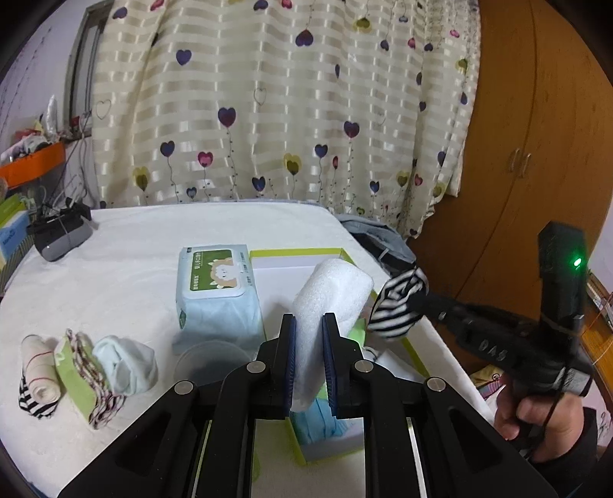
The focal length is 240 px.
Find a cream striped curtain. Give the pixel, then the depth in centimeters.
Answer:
[283, 103], 58.4 centimeters

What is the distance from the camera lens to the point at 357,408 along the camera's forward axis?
0.213 ft

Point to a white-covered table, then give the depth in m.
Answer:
(115, 268), 0.287 m

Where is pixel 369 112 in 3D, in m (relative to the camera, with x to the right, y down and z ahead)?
(0.221, -0.512, 0.687)

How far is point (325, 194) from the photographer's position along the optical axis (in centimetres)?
82.7

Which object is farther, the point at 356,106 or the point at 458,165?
the point at 458,165

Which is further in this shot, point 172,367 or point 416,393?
point 172,367

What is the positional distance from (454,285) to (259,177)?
899 millimetres

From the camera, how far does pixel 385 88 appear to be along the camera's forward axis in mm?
629

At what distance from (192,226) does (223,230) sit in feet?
0.211

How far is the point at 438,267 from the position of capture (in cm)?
96.6

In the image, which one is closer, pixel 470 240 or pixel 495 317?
pixel 495 317

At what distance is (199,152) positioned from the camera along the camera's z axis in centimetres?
57.9

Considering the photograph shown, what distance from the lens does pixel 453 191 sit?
83.5cm

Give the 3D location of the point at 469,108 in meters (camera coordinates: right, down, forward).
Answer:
(0.655, -0.609, 0.632)

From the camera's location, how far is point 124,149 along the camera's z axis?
0.439m

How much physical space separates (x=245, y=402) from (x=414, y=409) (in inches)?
2.20

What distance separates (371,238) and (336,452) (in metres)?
0.622

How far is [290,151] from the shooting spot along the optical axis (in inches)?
27.32

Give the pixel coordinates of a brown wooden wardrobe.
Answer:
(536, 126)
